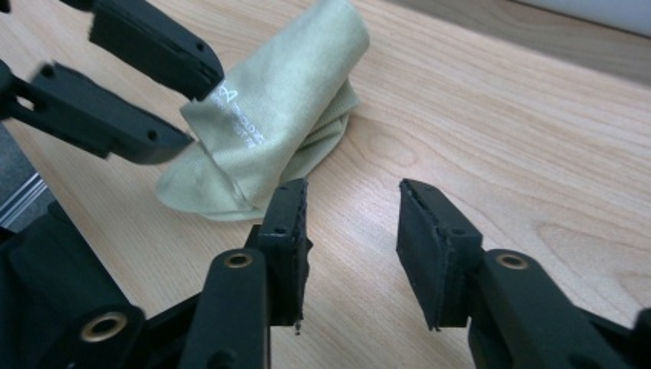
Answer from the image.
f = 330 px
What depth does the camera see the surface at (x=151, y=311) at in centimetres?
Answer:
around 14.9 cm
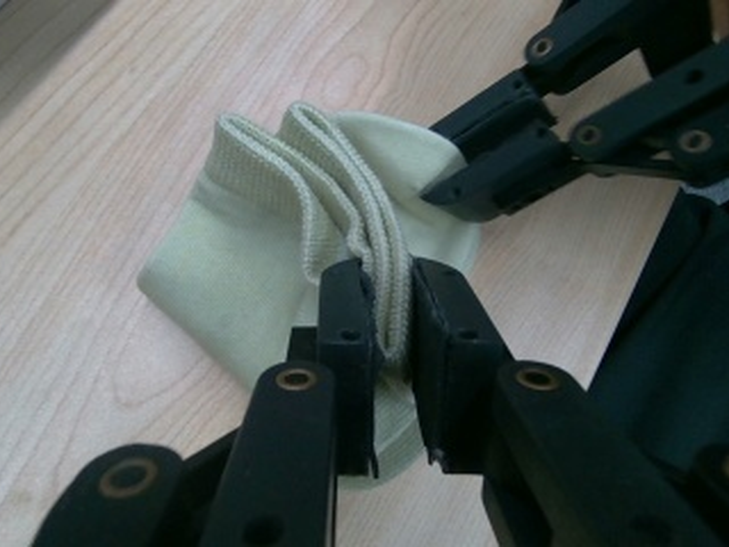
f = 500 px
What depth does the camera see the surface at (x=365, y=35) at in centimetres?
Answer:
around 18.4 cm
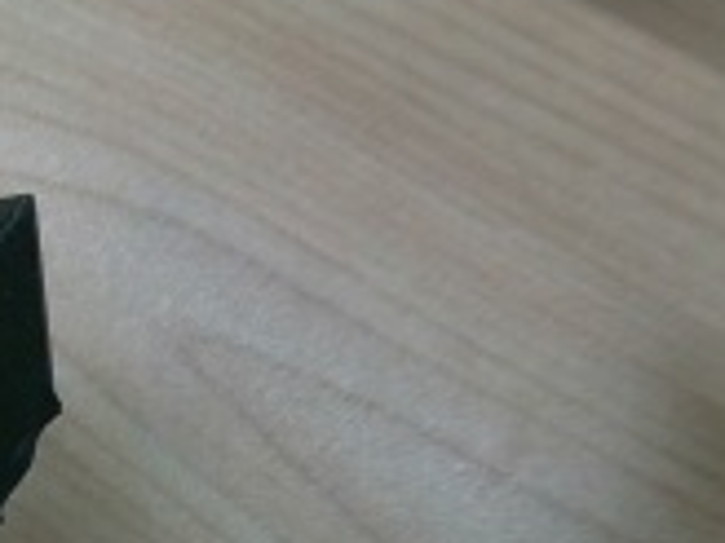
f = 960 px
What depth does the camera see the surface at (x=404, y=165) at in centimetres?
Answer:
around 12.6 cm
